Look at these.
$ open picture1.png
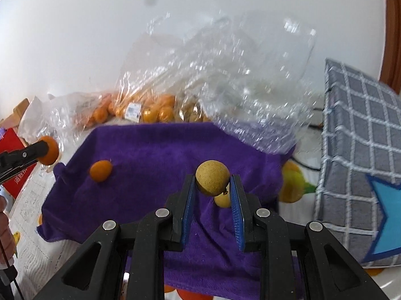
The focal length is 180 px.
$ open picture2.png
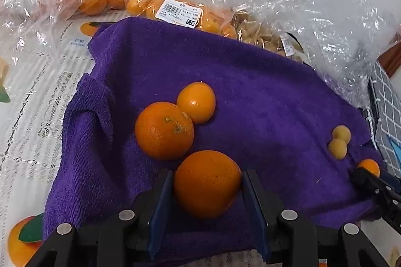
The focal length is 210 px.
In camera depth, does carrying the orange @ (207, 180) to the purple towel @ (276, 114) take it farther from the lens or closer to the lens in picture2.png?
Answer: farther
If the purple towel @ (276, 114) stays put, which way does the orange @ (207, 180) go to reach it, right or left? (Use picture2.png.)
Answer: right
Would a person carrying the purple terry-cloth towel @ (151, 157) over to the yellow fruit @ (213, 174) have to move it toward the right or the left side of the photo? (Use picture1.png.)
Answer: right
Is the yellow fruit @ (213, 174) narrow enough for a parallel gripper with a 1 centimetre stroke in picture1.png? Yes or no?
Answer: no
